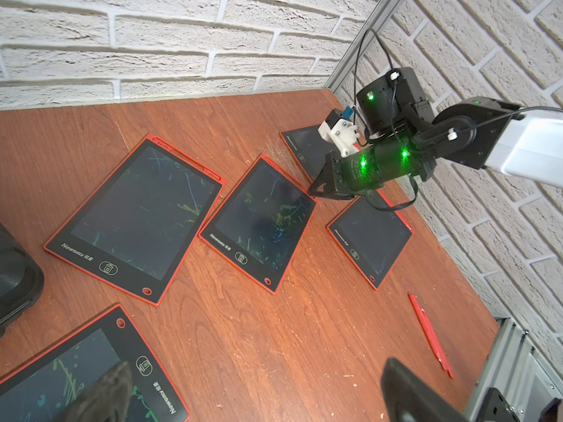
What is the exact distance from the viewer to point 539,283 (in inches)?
22.93

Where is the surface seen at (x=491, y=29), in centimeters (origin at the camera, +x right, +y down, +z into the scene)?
(39.0, -31.8, 53.0)

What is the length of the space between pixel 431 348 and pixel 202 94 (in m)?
0.633

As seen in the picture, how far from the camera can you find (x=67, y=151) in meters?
0.333

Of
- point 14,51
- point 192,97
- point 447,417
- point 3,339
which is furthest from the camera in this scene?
point 192,97

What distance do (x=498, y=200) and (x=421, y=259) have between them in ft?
0.645

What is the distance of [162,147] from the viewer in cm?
40.5

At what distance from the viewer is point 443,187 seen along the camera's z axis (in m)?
0.659

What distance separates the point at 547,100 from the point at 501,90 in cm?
6.9

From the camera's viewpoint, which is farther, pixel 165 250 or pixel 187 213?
pixel 187 213

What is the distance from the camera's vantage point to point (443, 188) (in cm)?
66.0

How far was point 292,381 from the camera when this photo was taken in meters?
0.336

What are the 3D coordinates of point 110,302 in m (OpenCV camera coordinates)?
(-0.202, 0.101, 0.279)

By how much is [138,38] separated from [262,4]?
0.727 feet

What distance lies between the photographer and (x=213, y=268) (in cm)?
35.6

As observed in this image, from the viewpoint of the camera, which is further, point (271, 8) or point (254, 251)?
point (271, 8)

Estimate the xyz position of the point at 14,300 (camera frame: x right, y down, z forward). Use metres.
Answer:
(-0.234, 0.073, 0.200)

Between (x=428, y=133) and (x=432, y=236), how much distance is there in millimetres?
386

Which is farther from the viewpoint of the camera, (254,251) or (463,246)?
(463,246)

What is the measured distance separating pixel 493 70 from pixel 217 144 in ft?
1.798

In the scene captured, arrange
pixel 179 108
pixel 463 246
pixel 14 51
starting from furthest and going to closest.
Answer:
pixel 463 246, pixel 179 108, pixel 14 51

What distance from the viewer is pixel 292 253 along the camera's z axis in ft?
1.417

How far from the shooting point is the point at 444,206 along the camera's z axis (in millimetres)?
667
